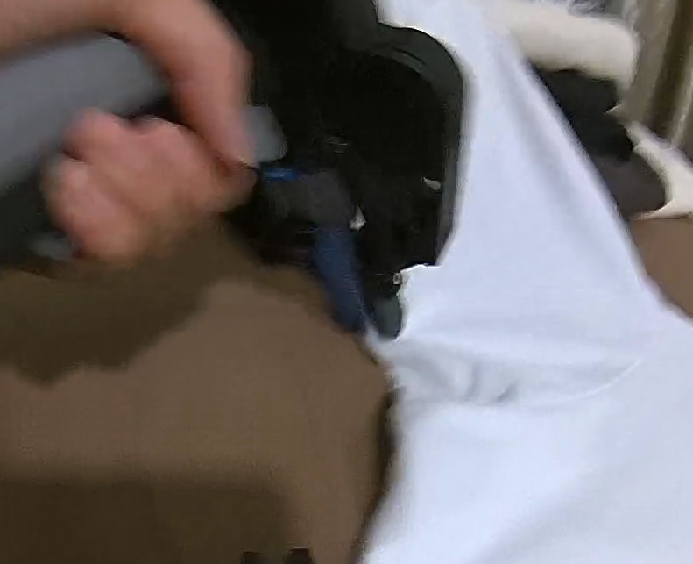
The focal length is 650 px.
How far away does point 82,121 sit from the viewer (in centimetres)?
14.2

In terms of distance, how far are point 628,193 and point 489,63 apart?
15.0 centimetres

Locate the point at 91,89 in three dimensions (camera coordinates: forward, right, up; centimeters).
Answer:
(14.3, -5.9, 4.8)

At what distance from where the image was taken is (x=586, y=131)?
452 mm

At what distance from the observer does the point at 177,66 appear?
6.22 inches

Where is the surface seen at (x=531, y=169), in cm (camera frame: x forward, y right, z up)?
(37.9, 11.0, 7.0)

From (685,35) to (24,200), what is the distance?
118.7cm

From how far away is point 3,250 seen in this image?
12.8 centimetres

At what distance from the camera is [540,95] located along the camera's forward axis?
15.46 inches

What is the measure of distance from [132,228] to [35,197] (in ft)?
0.092

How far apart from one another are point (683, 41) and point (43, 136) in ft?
3.870

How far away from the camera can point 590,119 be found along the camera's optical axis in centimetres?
45.2

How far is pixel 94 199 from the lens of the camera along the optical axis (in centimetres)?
14.6

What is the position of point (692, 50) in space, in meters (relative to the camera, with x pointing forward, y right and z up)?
(0.983, 0.599, 0.432)

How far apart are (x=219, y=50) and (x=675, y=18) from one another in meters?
1.141

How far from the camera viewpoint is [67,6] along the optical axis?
5.42 inches

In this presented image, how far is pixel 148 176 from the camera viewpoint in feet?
0.506
